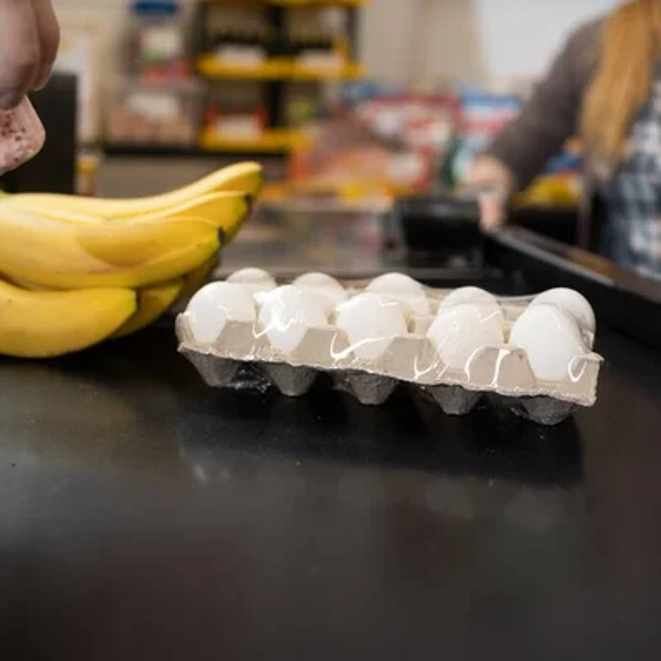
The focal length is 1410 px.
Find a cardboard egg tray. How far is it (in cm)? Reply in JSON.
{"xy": [397, 369], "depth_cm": 78.0}
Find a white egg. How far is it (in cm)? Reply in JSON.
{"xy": [549, 342], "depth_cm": 76.7}
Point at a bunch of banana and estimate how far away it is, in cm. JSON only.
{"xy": [76, 260], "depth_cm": 88.1}
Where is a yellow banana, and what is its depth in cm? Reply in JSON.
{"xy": [81, 245], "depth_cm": 87.9}
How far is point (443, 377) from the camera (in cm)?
77.4
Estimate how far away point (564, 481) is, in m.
0.74
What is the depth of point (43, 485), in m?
0.71
